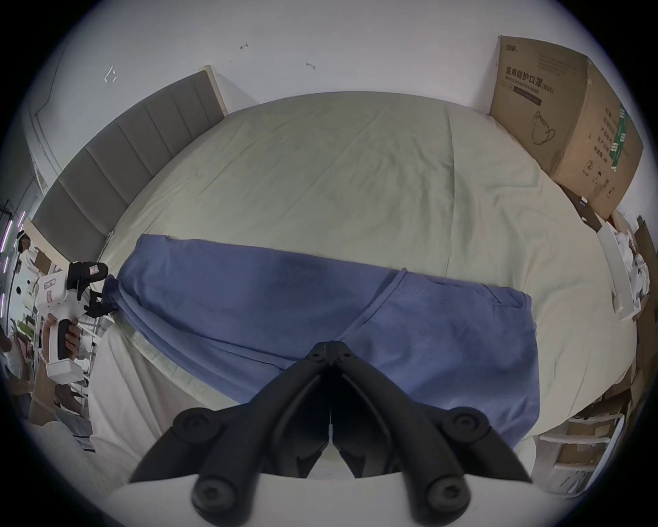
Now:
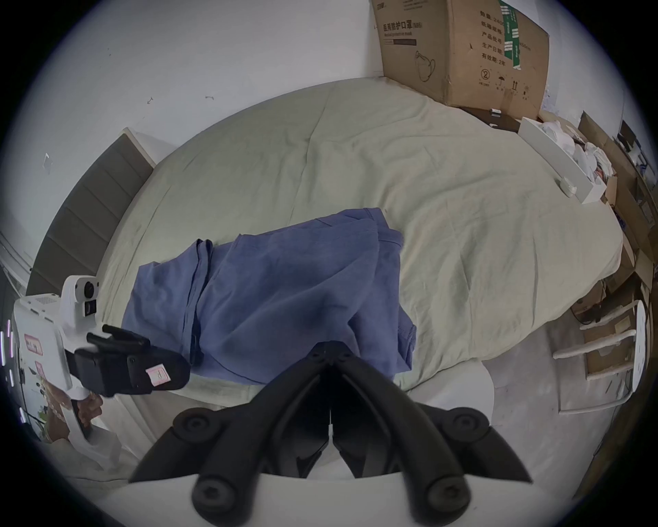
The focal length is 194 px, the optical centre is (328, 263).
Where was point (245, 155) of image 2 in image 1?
[368, 149]
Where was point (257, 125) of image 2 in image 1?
[372, 117]
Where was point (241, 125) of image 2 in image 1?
[347, 108]
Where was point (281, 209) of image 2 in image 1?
[435, 249]
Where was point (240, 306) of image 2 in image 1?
[400, 371]
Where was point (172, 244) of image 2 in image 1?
[258, 221]
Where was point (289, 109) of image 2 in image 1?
[407, 115]
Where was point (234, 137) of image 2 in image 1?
[343, 119]
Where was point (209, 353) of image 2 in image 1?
hidden
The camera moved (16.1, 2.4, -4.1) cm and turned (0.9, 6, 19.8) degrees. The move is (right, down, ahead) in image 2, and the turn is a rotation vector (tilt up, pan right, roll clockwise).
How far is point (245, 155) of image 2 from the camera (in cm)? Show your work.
Same point in image 1: (368, 149)
Lens distortion: too large to triangulate
Depth by eye ≈ 39.5 cm
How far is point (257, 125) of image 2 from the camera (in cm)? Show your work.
Same point in image 1: (372, 117)
Lens distortion: too large to triangulate
Depth by eye ≈ 50.8 cm
